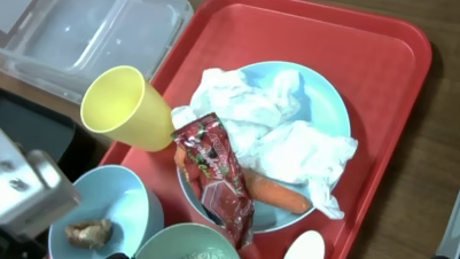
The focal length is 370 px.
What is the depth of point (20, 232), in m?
0.210
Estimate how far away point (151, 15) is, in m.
0.452
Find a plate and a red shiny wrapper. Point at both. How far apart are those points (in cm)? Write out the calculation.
Plate: pixel (324, 112), depth ≈ 37.1 cm
Red shiny wrapper: pixel (215, 173), depth ≈ 35.5 cm
Difference across the image ≈ 12.1 cm
Depth difference = 37.1 − 35.5 = 1.6 cm
Distance = √(difference across the image² + depth difference²) = √(12.1² + 1.6²) = 12.2 cm
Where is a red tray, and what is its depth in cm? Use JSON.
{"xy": [365, 49], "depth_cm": 40.2}
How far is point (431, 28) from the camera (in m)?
0.392
